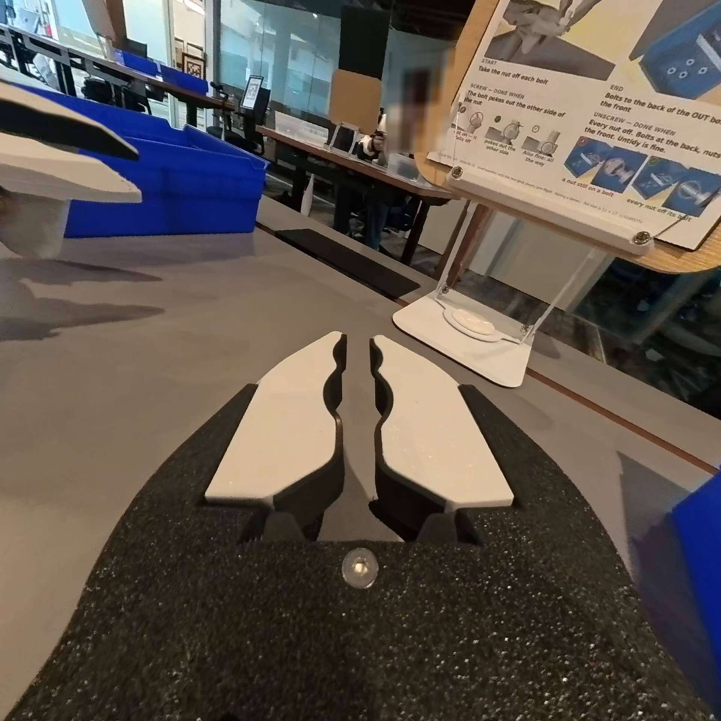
Taking depth into account, pixel [120, 516] and pixel [73, 341] are 14 cm apart.
In the real scene, pixel [236, 566] and pixel [493, 167] are separated by 42 cm, point to point.
From where the picture was taken, pixel [400, 29] is about 326 cm away.
The actual distance between pixel [127, 370] and pixel [400, 29] is close to 474 cm.
The additional distance from the camera to pixel [525, 319], beyond pixel [73, 341], is 256 cm.
Between pixel [120, 516] and pixel [493, 167], the one that comes first in depth is pixel [120, 516].
From the viewpoint of this photo, pixel [127, 370] is 20 cm away.
